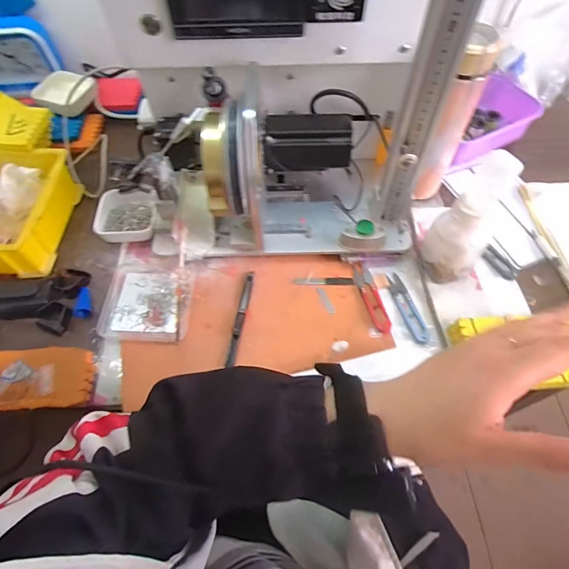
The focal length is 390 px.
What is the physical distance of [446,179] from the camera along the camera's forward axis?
0.59m

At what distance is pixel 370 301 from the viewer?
501 millimetres

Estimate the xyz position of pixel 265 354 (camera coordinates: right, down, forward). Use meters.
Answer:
(-0.022, 0.084, 0.467)

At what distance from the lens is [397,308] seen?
502 millimetres

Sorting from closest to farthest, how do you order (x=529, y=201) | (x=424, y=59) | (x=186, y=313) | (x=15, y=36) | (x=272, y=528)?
(x=424, y=59), (x=272, y=528), (x=186, y=313), (x=529, y=201), (x=15, y=36)

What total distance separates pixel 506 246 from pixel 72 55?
0.82 metres

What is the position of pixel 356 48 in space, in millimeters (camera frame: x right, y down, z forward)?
(80, -263, 439)

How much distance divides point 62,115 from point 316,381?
1.964ft

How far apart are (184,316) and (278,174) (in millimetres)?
257

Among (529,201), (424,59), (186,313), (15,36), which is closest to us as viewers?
(424,59)

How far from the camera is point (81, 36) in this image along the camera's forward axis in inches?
28.80

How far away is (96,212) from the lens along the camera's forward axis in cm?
56.0

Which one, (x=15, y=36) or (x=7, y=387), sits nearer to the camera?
(x=7, y=387)

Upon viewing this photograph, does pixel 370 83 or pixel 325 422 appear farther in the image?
pixel 370 83

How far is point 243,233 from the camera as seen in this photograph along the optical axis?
51.4 cm

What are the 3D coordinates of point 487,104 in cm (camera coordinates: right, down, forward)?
(33.7, -29.8, 65.3)

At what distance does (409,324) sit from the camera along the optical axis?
0.49 m

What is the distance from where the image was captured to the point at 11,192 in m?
0.58

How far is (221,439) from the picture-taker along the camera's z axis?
0.27 metres

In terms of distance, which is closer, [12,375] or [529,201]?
[12,375]

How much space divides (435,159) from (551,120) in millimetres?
366

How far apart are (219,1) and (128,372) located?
584mm

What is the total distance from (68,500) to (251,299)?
0.990 feet
